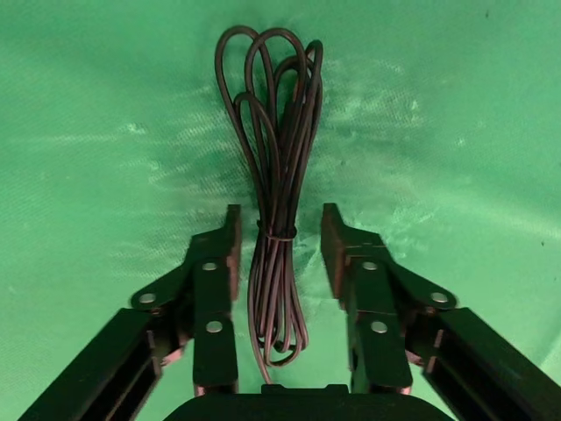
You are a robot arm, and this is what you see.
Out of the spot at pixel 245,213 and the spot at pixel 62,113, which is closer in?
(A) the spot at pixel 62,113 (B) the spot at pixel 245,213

A

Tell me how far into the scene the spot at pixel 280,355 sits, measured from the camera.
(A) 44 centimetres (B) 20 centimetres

B

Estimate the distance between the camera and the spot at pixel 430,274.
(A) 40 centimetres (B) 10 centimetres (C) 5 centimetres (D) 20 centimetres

D

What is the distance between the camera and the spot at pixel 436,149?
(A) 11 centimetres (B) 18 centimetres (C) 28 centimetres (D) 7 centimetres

B

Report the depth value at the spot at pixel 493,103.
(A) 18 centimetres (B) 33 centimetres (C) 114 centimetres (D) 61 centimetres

A

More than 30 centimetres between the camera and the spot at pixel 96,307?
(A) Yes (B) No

B

